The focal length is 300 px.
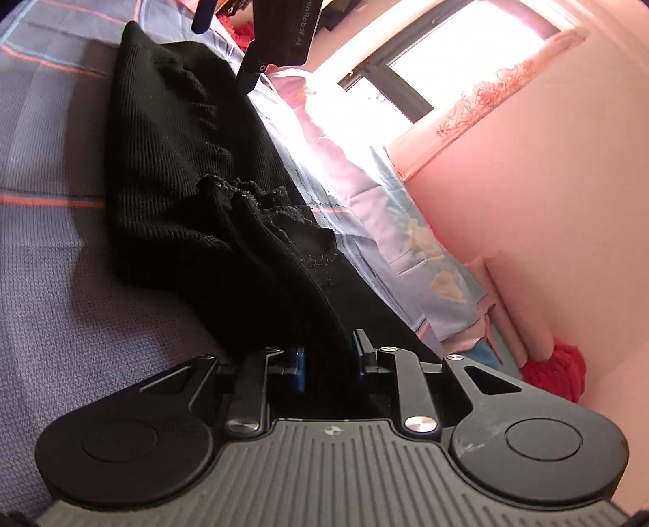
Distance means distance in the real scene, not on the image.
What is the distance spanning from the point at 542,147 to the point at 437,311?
3.471 ft

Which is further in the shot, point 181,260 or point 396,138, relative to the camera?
point 396,138

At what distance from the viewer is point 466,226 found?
1.284 meters

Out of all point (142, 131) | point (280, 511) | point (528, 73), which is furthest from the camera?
point (528, 73)

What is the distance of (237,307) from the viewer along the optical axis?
0.128 meters

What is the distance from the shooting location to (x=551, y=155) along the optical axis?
1.064 meters

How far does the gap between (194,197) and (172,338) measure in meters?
0.067

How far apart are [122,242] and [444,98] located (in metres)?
1.825

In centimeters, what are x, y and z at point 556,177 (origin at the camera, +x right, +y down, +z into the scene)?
(103.0, -39.4, 106.0)

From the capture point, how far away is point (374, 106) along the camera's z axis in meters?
1.713

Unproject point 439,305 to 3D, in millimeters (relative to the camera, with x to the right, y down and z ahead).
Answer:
(264, 102, 699)

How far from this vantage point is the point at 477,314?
708 millimetres

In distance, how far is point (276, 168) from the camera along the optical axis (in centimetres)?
23.8

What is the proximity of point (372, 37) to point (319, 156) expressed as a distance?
56.28 inches

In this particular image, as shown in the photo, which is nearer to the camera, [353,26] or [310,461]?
[310,461]

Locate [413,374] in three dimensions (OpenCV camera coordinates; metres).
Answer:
(0.023, 0.030, 0.078)

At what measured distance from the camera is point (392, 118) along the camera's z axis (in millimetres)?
1643

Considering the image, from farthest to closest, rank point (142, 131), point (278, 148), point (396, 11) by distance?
point (396, 11)
point (278, 148)
point (142, 131)

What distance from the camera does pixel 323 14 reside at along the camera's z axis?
148.0 cm

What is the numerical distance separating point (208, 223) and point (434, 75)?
190.6 cm

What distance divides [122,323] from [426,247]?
2.483 feet

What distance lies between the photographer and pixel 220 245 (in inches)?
4.93

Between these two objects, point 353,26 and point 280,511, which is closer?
point 280,511
